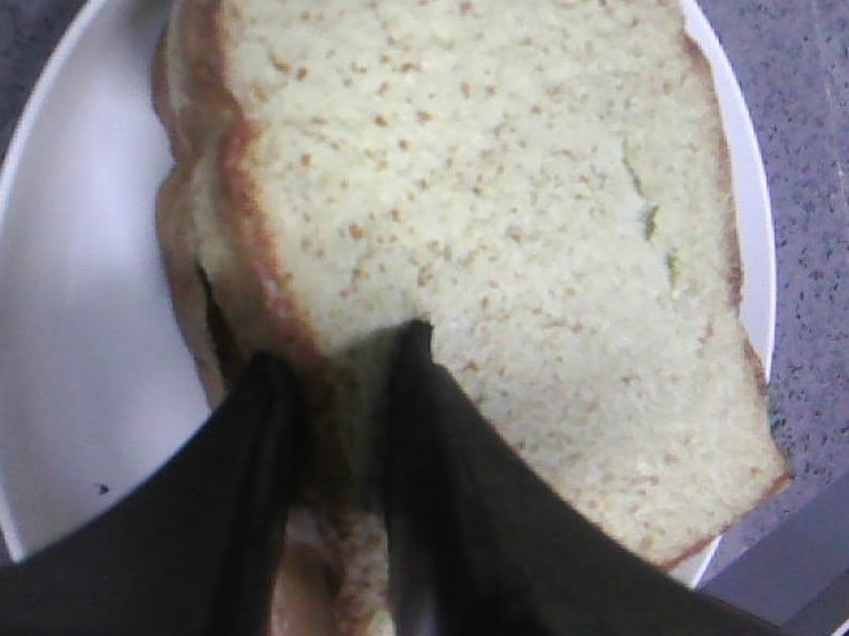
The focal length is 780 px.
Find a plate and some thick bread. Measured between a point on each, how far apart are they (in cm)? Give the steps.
Plate: pixel (88, 383), depth ~ 13.4 cm
Thick bread: pixel (440, 110), depth ~ 12.6 cm
Offset in the image plane ~ 7.5 cm
Depth offset = 13.4 - 12.6 = 0.8 cm
Distance = sqrt(offset in the image plane**2 + depth offset**2) = sqrt(7.5**2 + 0.8**2) = 7.5 cm
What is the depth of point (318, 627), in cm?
12.6
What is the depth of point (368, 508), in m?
0.120
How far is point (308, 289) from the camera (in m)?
0.116
